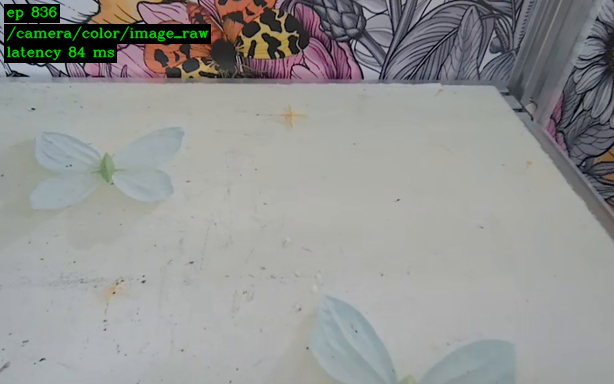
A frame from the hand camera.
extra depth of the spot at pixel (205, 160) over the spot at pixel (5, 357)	4.6 inches.
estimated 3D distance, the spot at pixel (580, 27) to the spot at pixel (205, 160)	14.1 inches.
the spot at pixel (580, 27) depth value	16.5 inches.
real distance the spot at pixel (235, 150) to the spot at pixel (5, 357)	7.2 inches.
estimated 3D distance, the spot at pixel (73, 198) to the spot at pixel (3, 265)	2.2 inches.
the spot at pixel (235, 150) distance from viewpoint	13.2 inches.
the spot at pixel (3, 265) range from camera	9.7 inches.
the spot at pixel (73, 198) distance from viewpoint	11.4 inches.
